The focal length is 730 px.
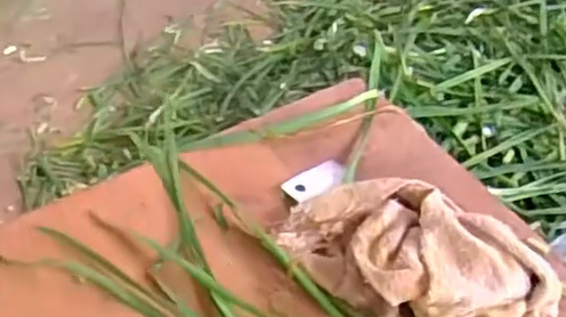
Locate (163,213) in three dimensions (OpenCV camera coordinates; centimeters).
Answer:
(-10.2, 4.7, 61.9)

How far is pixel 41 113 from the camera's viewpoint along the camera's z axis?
1.313 m

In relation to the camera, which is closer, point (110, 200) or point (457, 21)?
point (110, 200)

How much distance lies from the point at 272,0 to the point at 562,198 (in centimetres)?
81.9

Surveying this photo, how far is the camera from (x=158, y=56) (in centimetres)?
143.0

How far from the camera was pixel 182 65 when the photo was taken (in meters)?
1.396

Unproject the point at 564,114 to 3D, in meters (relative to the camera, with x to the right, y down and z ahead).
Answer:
(0.379, -0.059, 1.009)

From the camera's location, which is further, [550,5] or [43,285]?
[550,5]

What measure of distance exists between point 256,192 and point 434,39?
24.31 inches

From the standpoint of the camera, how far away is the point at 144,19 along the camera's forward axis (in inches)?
59.80

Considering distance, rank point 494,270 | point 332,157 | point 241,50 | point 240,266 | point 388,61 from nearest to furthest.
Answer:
point 494,270 < point 240,266 < point 332,157 < point 388,61 < point 241,50

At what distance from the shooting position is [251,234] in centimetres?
60.1

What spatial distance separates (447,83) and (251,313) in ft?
2.054

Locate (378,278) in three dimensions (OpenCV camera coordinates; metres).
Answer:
(0.066, 0.084, 0.516)

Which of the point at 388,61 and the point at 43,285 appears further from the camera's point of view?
the point at 388,61

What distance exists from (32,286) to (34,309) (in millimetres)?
22

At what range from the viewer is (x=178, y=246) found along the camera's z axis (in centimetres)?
59.5

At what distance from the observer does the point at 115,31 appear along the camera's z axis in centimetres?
149.7

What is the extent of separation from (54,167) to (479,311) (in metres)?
0.866

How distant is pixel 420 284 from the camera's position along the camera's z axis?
19.97 inches

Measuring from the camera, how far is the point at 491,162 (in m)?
0.982

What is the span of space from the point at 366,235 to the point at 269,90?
64.8cm

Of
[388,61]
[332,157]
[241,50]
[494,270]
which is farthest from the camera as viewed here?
[241,50]
